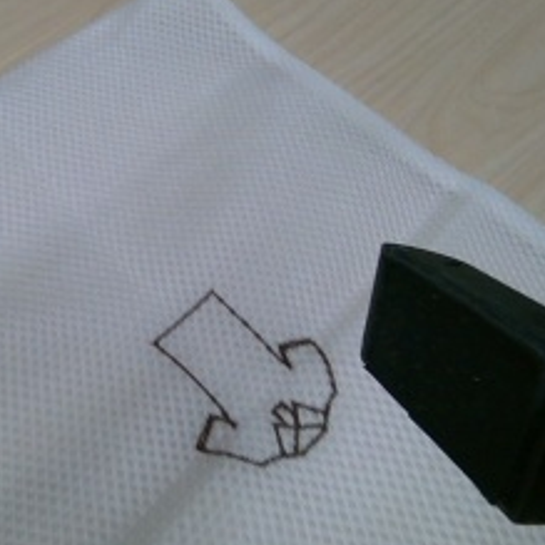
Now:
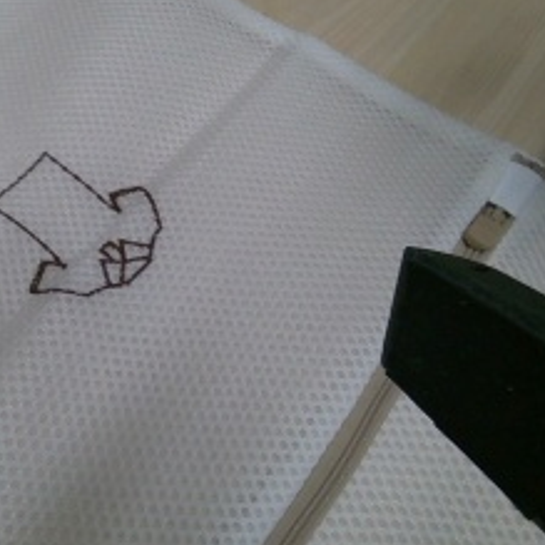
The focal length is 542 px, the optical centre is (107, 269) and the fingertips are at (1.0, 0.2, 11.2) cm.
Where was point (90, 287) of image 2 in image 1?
[265, 455]
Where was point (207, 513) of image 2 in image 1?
out of view
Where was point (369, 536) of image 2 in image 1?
out of view
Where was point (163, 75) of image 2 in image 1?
[330, 214]
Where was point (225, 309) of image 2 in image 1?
[408, 499]
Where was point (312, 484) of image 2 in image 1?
out of view
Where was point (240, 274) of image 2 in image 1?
[422, 458]
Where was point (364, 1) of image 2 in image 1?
[536, 144]
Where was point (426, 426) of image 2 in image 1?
out of view
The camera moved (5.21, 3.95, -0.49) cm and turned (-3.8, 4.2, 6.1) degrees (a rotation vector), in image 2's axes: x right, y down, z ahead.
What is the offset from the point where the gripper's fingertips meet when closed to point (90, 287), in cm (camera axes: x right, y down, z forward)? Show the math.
Match in image 1: (265, 455)
Lens distortion: small
With the camera's turn undone = (265, 455) rotated by (3.8, -4.2, -6.1) degrees = (236, 398)
Parallax in x = 236 - 90 = 146 px
Pixels from centre = 236 - 107 = 129 px
Depth = (focal length * move right - pixels from centre * move ahead) / parallax = (542 * 5.21 - 129 * (-0.49)) / 146 = (2823.82 - (-63.21)) / 146 = 2887.03 / 146 = 19.8 cm
Right of the camera = (x - centre x) * depth / focal length = (90 - 107) * 19.8 / 542 = -0.6 cm
Down from the camera = (y - centre y) * depth / focal length = (287 - 269) * 19.8 / 542 = 0.7 cm
Offset = (right, down, depth) - fingertips = (-0.6, 0.7, 19.8) - (1.0, 0.2, 11.2) = (-1.6, 0.5, 8.6) cm
Between the fingers? no
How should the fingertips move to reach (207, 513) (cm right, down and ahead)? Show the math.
Match in image 1: out of view, so can't triangulate
Depth by eye: about 17.1 cm
Right of the camera = (x - centre x) * depth / focal length = (207 - 107) * 17.1 / 542 = 3.2 cm
Down from the camera = (y - centre y) * depth / focal length = (513 - 269) * 17.1 / 542 = 7.7 cm
Offset = (right, down, depth) - fingertips = (3.2, 7.7, 17.1) - (1.0, 0.2, 11.2) = (2.2, 7.5, 5.9) cm
Between the fingers? no
